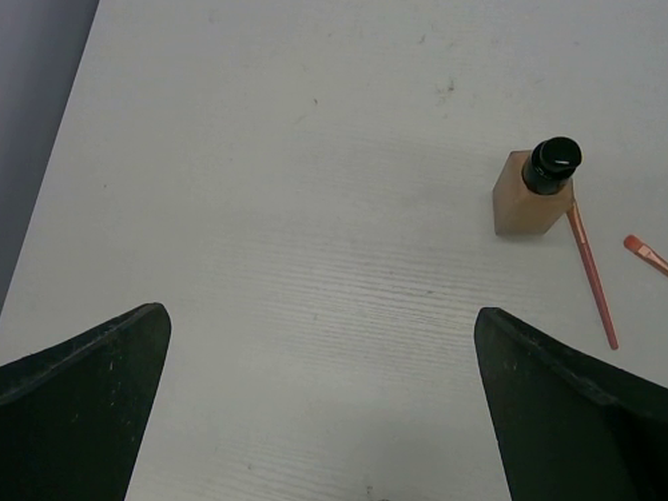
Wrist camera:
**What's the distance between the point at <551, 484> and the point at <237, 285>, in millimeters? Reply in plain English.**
They're about 275 mm apart.

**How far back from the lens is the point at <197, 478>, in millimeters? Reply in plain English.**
It's about 323 mm away.

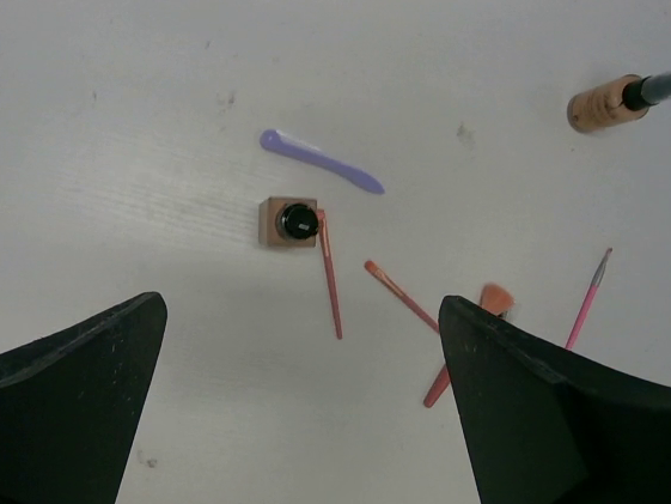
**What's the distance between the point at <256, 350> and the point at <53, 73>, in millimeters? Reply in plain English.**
They're about 244 mm apart.

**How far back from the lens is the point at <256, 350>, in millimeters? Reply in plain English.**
It's about 354 mm away.

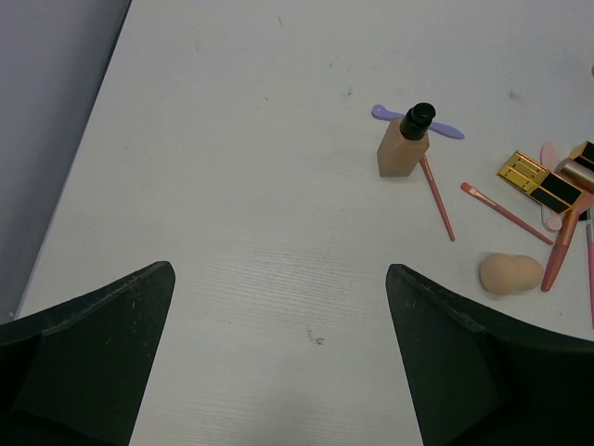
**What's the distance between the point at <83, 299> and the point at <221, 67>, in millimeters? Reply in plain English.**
They're about 383 mm apart.

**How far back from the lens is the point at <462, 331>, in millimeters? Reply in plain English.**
It's about 84 mm away.

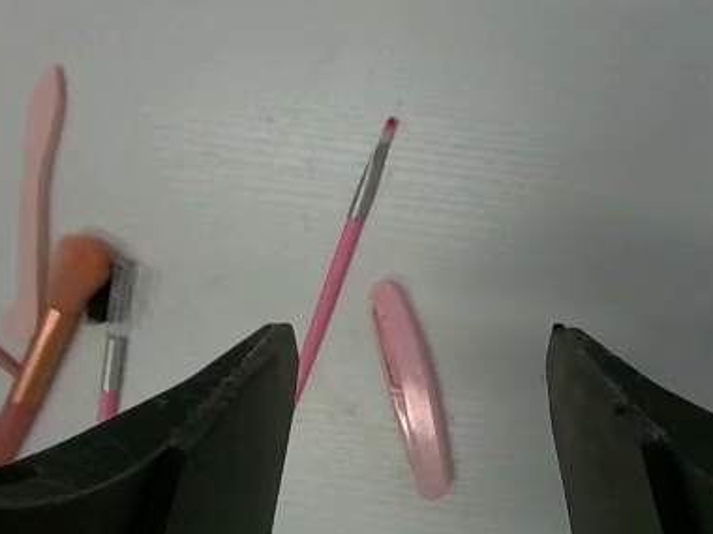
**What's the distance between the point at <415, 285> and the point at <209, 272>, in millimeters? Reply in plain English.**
They're about 77 mm apart.

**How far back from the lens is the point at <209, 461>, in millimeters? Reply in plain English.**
It's about 96 mm away.

